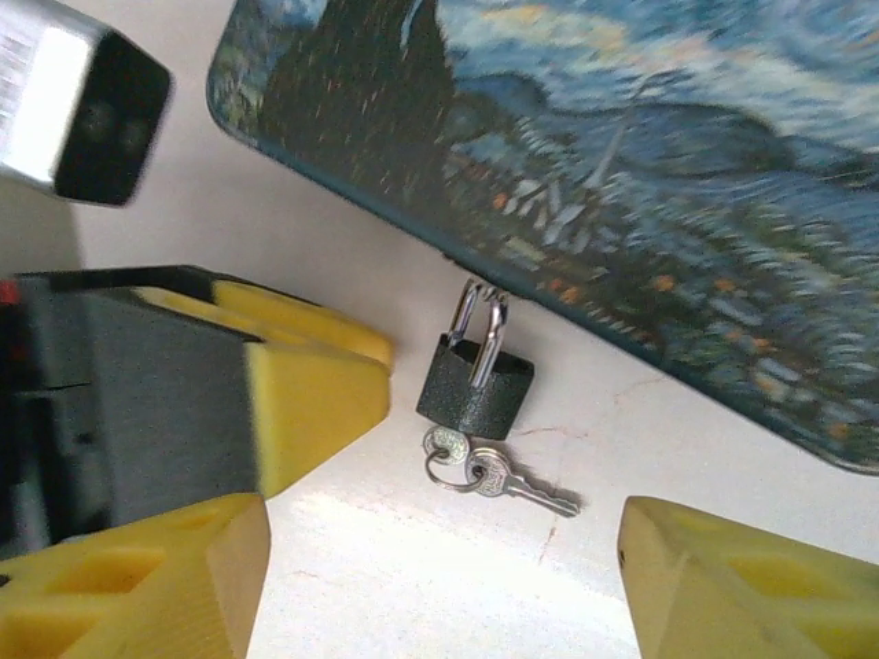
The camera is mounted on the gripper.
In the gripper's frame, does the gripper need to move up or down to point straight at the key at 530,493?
down

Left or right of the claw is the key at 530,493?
right

